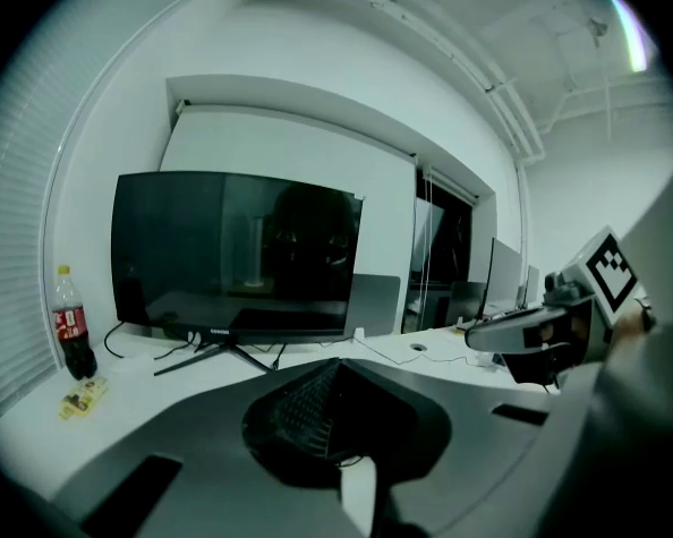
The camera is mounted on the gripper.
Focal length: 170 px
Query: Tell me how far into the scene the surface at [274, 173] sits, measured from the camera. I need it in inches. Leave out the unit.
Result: 25.4
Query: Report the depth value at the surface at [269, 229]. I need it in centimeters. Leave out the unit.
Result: 34.4
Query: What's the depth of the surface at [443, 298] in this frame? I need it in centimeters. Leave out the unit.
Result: 126.9
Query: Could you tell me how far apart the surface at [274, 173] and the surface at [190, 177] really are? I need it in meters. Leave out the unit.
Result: 0.426
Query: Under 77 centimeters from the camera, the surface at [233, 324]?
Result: Yes.
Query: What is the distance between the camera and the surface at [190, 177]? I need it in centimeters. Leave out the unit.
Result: 27.5
